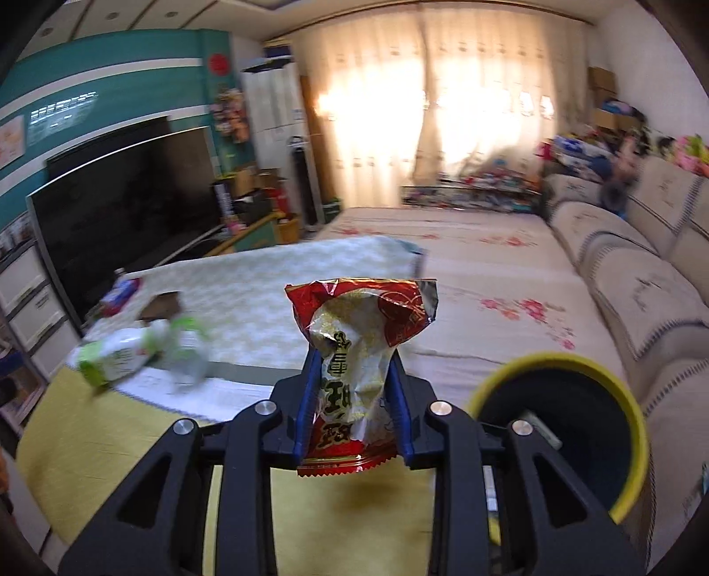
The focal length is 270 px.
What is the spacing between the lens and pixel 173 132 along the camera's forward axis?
1531 millimetres

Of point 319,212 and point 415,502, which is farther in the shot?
point 319,212

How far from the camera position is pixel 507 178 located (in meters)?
2.025

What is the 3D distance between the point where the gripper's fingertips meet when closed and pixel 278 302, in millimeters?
246

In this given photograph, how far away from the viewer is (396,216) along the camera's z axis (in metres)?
2.214

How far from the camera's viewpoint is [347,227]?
2.140 m

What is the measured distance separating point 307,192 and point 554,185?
82.48 inches

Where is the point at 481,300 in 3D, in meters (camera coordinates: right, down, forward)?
(0.572, 0.045, 1.111)

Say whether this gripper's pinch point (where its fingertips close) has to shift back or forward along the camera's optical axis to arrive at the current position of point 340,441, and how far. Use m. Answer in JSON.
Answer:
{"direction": "back", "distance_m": 0.042}

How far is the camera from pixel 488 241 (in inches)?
62.55

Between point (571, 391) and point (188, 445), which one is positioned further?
point (571, 391)

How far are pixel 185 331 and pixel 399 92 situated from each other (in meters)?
2.739

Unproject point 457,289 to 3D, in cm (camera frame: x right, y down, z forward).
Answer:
(48.8, 0.0, 120.2)

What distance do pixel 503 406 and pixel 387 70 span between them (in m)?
2.821

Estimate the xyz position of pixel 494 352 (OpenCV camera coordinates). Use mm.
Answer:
(504, 221, 851)

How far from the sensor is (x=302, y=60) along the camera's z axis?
2.097 metres

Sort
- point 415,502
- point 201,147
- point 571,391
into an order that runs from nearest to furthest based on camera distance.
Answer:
1. point 415,502
2. point 571,391
3. point 201,147

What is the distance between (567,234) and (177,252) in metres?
2.563

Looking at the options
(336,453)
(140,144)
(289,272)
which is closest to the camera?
(336,453)

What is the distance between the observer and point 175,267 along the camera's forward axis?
473 mm

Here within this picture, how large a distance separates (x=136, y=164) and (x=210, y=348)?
1.755m

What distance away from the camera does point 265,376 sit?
24.8 centimetres

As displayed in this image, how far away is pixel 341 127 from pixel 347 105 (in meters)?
0.252

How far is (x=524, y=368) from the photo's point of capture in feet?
0.844

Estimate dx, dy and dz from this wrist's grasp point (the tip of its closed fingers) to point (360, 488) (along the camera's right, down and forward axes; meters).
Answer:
(0.004, 0.099, 0.020)

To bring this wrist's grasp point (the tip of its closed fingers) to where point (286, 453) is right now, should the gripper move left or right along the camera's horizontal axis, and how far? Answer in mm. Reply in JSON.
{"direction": "left", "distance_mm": 18}

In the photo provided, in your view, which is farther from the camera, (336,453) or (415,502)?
(415,502)
